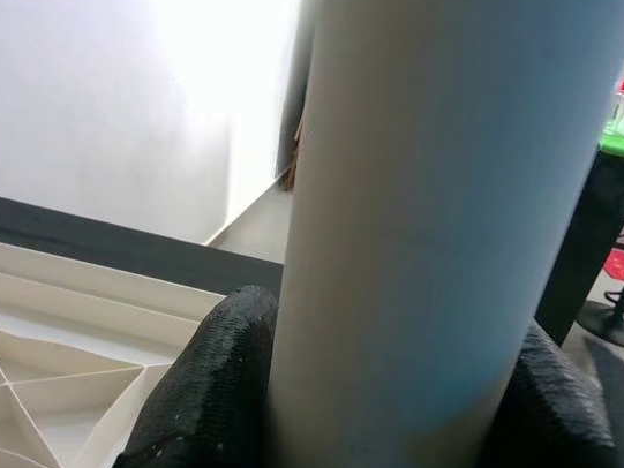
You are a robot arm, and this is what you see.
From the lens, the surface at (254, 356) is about seventy millimetres away.
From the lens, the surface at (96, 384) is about three hundred thirty-four millimetres away.
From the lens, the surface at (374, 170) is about forty-nine millimetres away.
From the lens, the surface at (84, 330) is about four hundred nine millimetres away.
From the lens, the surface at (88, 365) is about three hundred fifty-six millimetres away.
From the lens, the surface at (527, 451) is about fifty-eight millimetres away.
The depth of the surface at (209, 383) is sixty-two millimetres.
